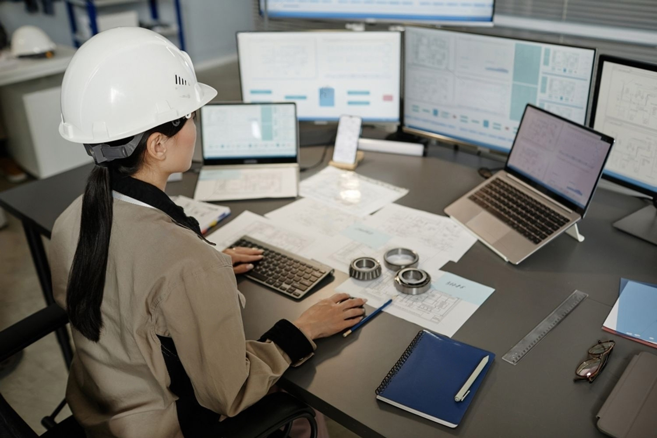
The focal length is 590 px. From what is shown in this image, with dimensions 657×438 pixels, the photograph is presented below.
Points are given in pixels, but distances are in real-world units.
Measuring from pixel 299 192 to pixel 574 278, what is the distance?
88 centimetres

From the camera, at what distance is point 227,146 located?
78.7 inches

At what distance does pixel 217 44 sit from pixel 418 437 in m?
5.33

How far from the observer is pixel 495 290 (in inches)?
56.3

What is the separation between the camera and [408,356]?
1214 mm

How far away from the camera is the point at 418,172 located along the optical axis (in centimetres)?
204

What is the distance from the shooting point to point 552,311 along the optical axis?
4.43 ft

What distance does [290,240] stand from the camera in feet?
5.43

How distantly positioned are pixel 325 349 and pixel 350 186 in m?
0.79

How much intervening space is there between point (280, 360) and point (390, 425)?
25 centimetres

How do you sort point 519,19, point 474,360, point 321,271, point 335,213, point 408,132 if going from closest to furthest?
point 474,360, point 321,271, point 335,213, point 408,132, point 519,19

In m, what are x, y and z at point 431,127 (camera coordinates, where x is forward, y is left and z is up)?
(2.14, -0.38, 0.33)

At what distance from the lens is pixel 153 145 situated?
1164 mm

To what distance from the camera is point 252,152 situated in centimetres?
200

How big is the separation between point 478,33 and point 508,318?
3.28 feet

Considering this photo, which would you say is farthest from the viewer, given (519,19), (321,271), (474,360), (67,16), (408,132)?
(67,16)

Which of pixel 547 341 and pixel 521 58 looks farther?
pixel 521 58

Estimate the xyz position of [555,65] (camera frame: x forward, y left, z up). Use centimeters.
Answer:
(178, -69, 47)

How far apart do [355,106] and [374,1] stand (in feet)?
1.58

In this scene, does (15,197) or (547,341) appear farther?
(15,197)

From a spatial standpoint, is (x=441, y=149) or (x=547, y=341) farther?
(x=441, y=149)

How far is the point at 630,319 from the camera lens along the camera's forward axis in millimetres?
1307

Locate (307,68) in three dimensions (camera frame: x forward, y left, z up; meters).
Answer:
(2.14, 0.08, 0.55)
